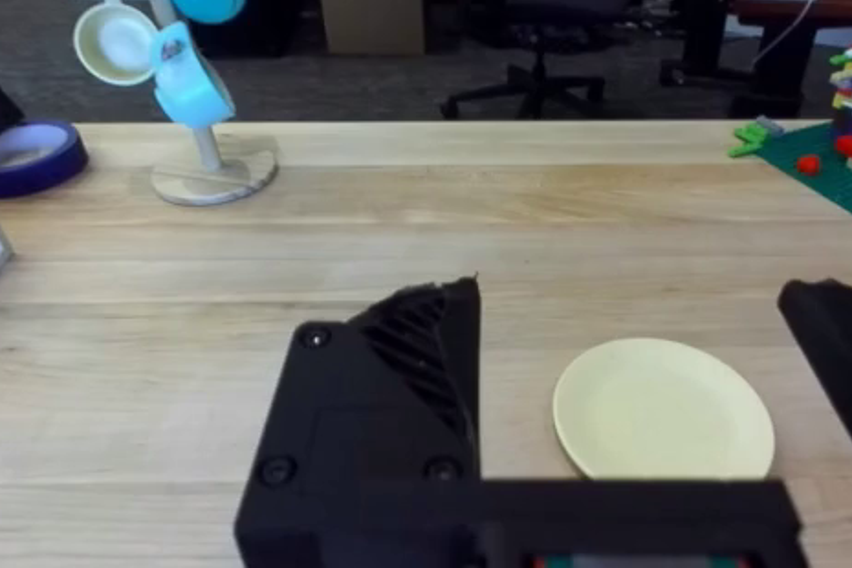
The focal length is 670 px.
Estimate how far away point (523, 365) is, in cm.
39.9
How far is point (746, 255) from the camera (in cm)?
48.7
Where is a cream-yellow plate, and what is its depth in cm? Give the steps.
Pixel: (662, 418)
Opposite edges: (554, 407), (766, 410)
Span in the image = √((766 - 554)² + (410 - 407)²) = 212 px
True span ≈ 11.4 cm
Depth = focal length · true span / span in the image = 670 · 11.4 / 212 = 36.0 cm
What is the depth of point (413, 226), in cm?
51.6
